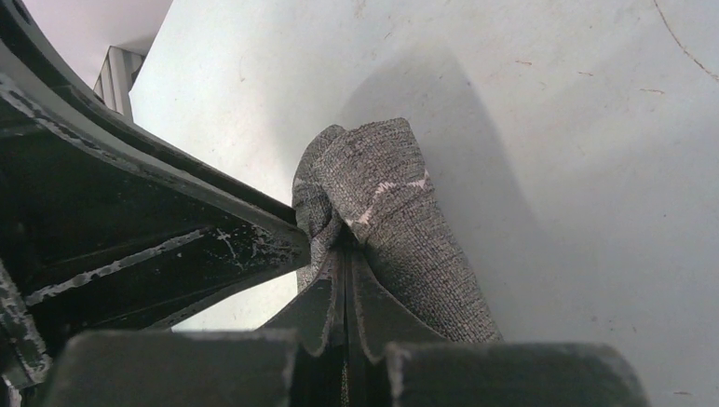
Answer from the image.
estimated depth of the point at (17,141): 0.092 m.
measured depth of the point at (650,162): 0.100 m.
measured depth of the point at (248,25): 0.232 m.
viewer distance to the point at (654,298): 0.097 m.
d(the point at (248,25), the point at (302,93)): 0.073 m.
